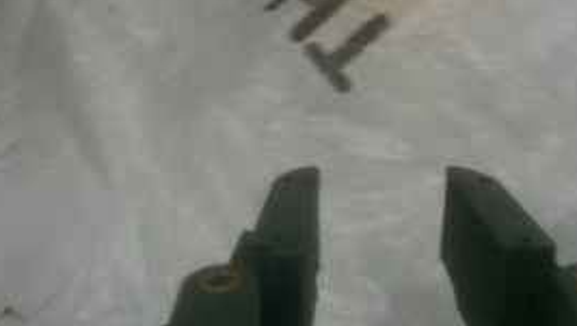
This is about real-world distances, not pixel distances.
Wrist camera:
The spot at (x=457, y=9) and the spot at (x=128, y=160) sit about 5.8 inches from each other.
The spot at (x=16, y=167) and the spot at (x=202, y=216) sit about 3.5 inches from each other.
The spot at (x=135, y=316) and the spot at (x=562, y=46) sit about 7.2 inches from each other.
